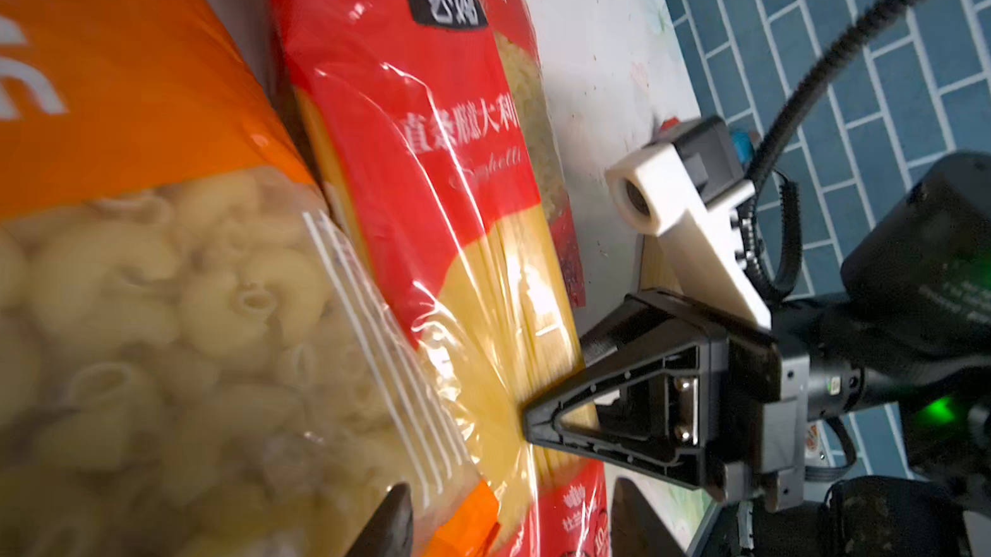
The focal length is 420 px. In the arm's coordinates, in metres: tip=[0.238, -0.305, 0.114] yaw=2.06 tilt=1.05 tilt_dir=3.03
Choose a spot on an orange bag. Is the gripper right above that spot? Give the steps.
Orange bag: pixel (182, 408)
Going straight down, the gripper lands at: (425, 485)
Offset right in the image ≈ -0.057 m
Offset up in the image ≈ 0.018 m
Image right, in the arm's axes = (cos(yaw), sin(yaw)) = (cos(2.06), sin(2.06)) = (-0.470, 0.883)
Image up, in the arm's axes = (-sin(yaw), cos(yaw)) = (-0.883, -0.470)
Move = offset right × image right + offset up × image up = -0.057 × (-0.470, 0.883) + 0.018 × (-0.883, -0.470) = (0.011, -0.059) m
Goal = tip + move = (0.238, -0.305) + (0.011, -0.059) = (0.249, -0.364) m
Length of the move = √(0.011² + (-0.059)²) = 0.060 m
Lined up (within 0.02 m)? 0.060 ≥ 0.02, so no
